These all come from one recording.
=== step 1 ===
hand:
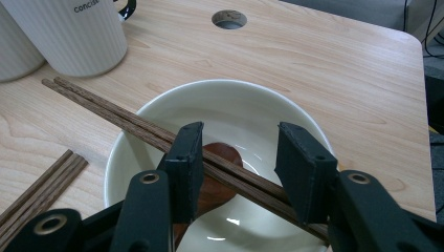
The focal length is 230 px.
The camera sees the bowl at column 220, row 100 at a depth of 0.160 m.
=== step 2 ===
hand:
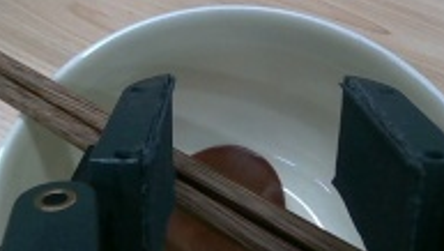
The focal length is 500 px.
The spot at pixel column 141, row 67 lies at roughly 0.147 m from the camera.
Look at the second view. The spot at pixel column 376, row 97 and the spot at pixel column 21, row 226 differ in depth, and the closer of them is the spot at pixel column 21, row 226.
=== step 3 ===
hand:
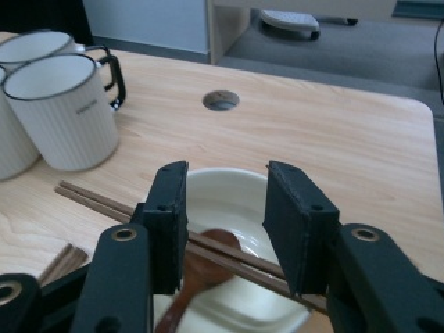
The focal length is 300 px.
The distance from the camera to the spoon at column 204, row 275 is 0.189 m.
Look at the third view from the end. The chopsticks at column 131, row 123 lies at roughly 0.128 m from the camera.
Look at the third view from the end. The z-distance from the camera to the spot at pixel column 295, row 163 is 0.083 m.
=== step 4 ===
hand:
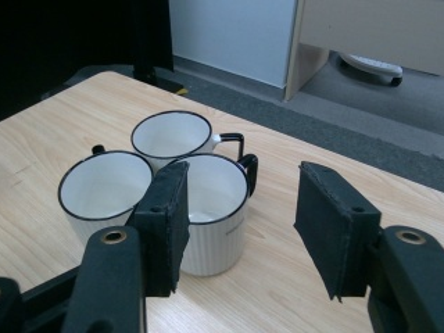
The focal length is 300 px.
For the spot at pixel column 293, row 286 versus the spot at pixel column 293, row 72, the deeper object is the spot at pixel column 293, row 72.
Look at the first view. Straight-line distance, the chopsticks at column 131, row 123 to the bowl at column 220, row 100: 0.062 m.
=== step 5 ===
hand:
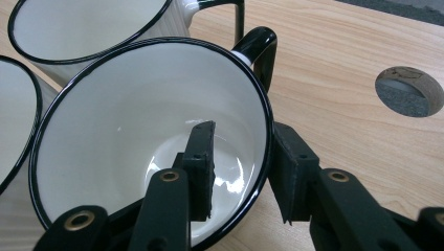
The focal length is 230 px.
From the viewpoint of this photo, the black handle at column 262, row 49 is 0.113 m away.
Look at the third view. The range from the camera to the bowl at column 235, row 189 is 0.226 m.
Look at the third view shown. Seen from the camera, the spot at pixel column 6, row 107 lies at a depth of 0.271 m.
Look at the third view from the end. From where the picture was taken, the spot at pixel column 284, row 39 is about 1.872 m away.
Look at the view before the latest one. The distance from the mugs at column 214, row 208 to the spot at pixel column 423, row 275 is 0.288 m.
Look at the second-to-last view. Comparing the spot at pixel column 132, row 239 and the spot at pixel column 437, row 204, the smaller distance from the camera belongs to the spot at pixel column 132, row 239.
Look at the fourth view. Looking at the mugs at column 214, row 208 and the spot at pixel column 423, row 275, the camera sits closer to the spot at pixel column 423, row 275.
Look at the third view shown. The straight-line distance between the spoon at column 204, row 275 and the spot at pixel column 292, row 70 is 1.594 m.
